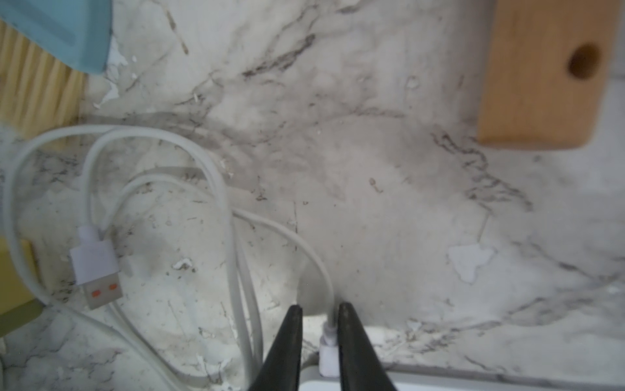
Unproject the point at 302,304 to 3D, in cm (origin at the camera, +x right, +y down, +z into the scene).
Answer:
(-0.5, 4.7, 10.1)

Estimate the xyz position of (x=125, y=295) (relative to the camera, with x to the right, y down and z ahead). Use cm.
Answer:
(-10.3, 5.2, 11.9)

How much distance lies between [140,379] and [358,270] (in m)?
0.147

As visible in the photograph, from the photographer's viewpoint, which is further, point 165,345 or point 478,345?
point 165,345

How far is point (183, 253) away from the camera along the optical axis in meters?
0.107

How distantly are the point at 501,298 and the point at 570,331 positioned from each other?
0.088 feet

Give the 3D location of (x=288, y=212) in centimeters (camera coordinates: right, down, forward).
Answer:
(-1.1, 0.7, 9.3)

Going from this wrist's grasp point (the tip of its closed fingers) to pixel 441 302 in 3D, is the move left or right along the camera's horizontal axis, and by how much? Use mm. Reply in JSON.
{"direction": "right", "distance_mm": 51}

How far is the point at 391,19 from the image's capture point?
74mm

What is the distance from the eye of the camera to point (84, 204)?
0.109 metres

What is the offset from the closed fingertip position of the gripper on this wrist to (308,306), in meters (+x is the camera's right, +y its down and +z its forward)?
(-0.003, -0.003, 0.005)

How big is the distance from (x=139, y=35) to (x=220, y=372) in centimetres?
15.4

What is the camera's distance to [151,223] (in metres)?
0.107

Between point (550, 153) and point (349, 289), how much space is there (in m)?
0.085

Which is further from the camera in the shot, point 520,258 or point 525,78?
point 520,258

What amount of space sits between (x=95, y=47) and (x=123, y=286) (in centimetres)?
10.7

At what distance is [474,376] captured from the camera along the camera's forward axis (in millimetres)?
92

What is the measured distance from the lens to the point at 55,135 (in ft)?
0.325

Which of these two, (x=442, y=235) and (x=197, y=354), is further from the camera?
(x=197, y=354)

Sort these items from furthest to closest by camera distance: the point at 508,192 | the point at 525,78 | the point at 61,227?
the point at 61,227, the point at 508,192, the point at 525,78

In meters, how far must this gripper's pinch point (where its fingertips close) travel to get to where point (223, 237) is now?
0.054

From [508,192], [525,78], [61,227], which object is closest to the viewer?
[525,78]

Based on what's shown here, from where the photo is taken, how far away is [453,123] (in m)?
0.076

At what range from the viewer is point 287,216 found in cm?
9.4

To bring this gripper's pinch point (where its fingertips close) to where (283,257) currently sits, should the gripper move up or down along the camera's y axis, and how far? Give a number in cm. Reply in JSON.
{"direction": "up", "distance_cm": 2.4}

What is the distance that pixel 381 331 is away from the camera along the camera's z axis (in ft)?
0.315

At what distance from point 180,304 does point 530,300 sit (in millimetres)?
156
